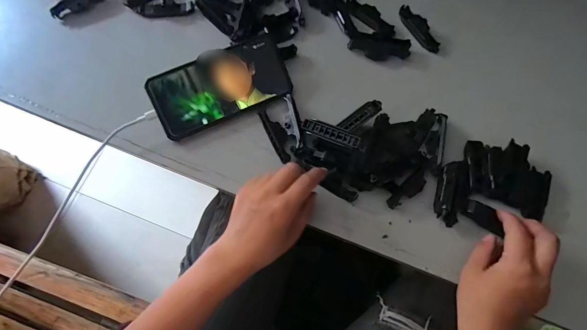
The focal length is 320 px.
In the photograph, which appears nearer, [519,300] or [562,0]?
[519,300]

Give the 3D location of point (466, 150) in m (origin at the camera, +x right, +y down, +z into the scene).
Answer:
(0.209, -0.016, 0.397)

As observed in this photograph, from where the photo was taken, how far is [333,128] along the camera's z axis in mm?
384

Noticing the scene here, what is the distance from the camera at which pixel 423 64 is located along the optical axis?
44.3 cm

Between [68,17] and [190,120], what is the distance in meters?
0.261

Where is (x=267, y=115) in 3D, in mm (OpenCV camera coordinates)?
(-34, -61, 405)

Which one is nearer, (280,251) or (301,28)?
(280,251)

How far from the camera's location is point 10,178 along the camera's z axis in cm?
92.4

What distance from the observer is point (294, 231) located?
1.104ft

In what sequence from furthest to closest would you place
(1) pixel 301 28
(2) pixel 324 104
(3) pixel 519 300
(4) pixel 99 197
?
(4) pixel 99 197
(1) pixel 301 28
(2) pixel 324 104
(3) pixel 519 300

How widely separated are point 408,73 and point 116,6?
16.59 inches

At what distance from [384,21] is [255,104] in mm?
219

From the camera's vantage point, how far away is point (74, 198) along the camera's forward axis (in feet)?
3.224

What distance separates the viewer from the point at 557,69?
0.444m

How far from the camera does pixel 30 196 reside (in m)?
0.993

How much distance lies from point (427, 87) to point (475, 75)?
68 mm

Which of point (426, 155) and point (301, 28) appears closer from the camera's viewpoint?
point (426, 155)

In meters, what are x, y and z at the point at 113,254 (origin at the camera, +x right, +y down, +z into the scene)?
(-0.564, 0.281, 0.970)

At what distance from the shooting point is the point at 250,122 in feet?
1.335

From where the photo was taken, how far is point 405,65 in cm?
44.2

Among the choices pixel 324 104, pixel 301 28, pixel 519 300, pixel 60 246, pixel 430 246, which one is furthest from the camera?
pixel 60 246

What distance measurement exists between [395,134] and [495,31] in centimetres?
22.0

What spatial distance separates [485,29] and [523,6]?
72 mm
